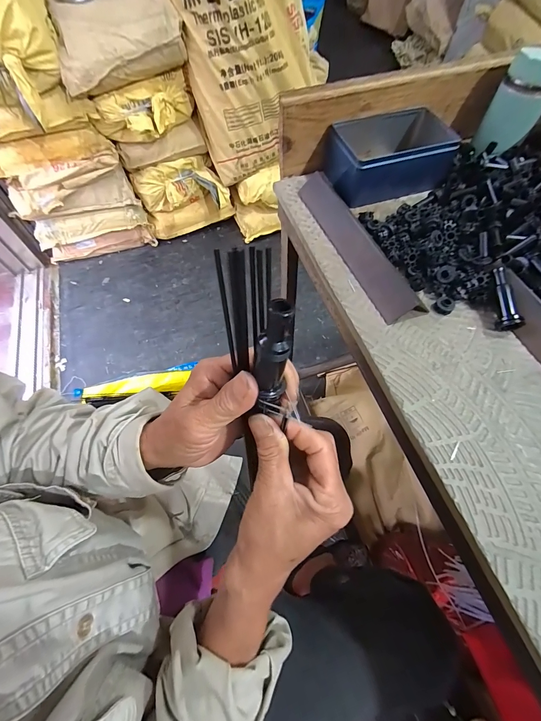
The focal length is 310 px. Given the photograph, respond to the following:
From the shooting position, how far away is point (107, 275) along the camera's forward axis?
1529mm

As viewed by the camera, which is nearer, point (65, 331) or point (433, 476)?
point (433, 476)

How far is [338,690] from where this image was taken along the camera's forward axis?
338mm

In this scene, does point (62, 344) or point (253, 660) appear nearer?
point (253, 660)

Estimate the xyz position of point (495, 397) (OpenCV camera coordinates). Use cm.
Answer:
(21.3, 3.5, 29.7)

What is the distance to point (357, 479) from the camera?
89.7cm

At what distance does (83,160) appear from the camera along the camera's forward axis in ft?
3.96

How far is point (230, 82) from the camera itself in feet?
3.62

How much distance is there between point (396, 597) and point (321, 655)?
115 mm

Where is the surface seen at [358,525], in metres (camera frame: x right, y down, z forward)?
(0.228, 0.429, 0.819)

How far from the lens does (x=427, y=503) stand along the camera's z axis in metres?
0.86

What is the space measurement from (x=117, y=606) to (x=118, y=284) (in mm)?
1476

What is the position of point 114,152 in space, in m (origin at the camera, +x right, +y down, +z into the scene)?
(-0.615, -0.818, 1.241)

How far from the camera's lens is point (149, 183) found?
1.37 meters

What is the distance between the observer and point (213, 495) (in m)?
0.42

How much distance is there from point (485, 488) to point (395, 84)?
481 mm

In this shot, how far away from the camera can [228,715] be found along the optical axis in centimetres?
18.3

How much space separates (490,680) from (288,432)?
61.5cm

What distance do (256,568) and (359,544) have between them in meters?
0.70

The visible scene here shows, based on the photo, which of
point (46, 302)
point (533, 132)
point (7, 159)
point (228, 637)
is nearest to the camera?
point (228, 637)

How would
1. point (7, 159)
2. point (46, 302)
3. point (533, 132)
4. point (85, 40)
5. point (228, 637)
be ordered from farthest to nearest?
1. point (46, 302)
2. point (7, 159)
3. point (85, 40)
4. point (533, 132)
5. point (228, 637)

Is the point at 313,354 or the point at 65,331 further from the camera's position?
the point at 65,331

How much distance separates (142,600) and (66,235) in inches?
62.87
